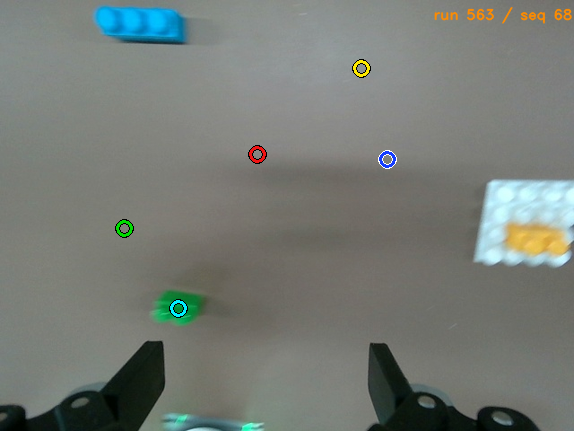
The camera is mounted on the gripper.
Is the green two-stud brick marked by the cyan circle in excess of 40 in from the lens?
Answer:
No
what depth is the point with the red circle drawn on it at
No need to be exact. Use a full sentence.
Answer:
The estimated depth of the point with the red circle drawn on it from the camera is 20 in.
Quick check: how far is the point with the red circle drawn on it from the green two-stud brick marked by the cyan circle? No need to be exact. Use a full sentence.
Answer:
distance from the point with the red circle drawn on it to the green two-stud brick marked by the cyan circle is roughly 11 in
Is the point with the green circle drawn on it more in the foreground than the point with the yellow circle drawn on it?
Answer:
No
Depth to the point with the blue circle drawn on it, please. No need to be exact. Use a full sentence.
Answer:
The estimated depth of the point with the blue circle drawn on it from the camera is 20 in.
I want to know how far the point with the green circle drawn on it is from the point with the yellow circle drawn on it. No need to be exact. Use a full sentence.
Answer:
The estimated distance from the point with the yellow circle drawn on it to the point with the green circle drawn on it is 17 in.
